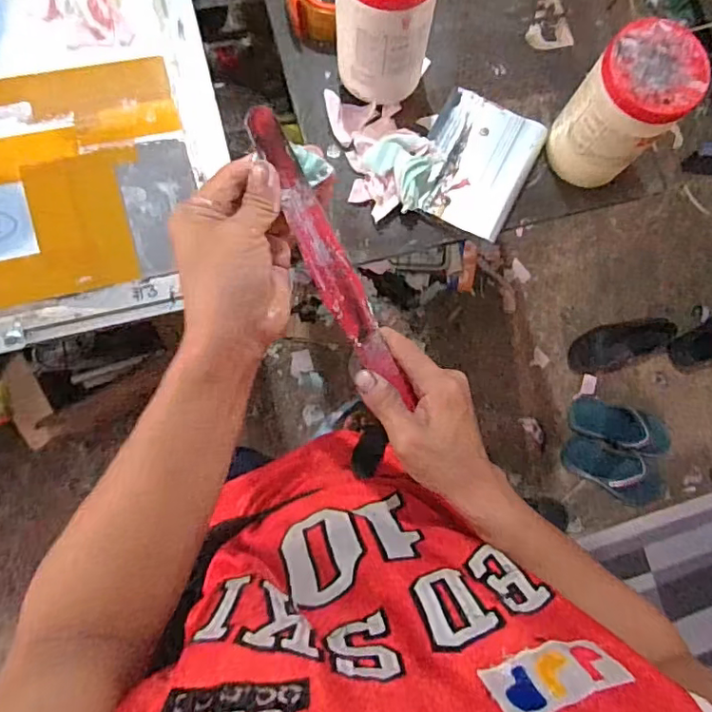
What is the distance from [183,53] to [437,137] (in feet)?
0.912

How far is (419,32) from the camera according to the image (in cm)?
51.5

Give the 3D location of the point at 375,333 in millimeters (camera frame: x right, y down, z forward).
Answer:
(16, -18, 408)

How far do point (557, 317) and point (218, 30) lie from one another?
46.97 inches

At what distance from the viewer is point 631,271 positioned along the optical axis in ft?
4.954

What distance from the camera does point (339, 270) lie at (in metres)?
0.393

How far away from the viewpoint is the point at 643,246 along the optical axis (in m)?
1.501

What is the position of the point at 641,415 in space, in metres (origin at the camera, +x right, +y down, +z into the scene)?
(0.780, 0.161, 1.442)

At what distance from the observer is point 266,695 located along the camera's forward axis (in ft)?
0.932

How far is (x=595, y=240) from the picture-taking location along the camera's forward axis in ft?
4.969

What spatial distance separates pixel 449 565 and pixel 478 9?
0.627 m

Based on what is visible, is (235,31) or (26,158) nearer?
(26,158)

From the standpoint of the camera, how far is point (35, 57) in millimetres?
594

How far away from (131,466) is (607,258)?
4.842 feet

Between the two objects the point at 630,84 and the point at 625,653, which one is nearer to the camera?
the point at 625,653

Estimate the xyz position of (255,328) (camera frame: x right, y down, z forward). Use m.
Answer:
(-0.062, -0.019, 0.360)

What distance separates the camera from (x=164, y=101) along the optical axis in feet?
1.929

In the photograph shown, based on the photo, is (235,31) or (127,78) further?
(235,31)

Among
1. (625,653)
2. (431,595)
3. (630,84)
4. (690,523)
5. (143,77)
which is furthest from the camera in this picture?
(690,523)

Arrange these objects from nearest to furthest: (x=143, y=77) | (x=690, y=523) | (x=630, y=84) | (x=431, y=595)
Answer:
(x=431, y=595) → (x=630, y=84) → (x=143, y=77) → (x=690, y=523)

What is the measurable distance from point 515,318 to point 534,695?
4.209 feet

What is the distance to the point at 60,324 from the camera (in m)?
0.573

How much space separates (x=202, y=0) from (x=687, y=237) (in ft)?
4.800
